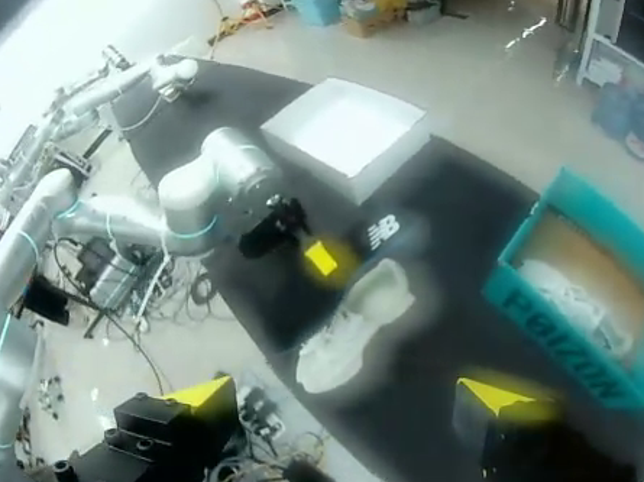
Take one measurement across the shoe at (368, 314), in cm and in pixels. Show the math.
True size ~ 28.0 cm
Edge pixels: (305, 389), (404, 272)
Size in pixels = sqrt((404 - 305)**2 + (389 - 272)**2) = 153 px
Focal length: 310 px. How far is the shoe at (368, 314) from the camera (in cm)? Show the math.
Depth = focal length * true size / size in pixels = 310 * 28.0 / 153 = 56.7 cm
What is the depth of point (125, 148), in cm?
283.5
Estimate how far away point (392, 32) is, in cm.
249.9
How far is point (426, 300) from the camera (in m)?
0.601
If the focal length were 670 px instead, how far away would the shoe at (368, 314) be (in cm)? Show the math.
Depth = focal length * true size / size in pixels = 670 * 28.0 / 153 = 122.6 cm
